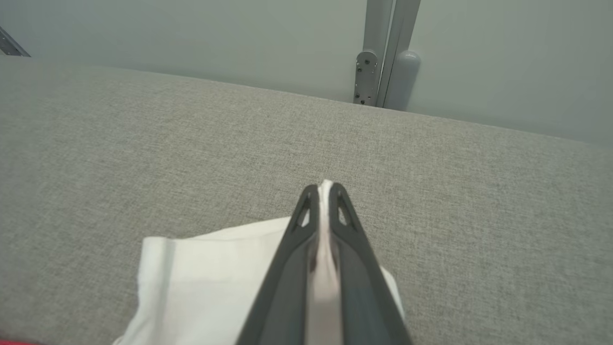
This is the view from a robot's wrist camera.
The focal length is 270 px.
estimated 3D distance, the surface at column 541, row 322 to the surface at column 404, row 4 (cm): 39.8
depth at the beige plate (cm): Not in the image
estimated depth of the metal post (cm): 41.8
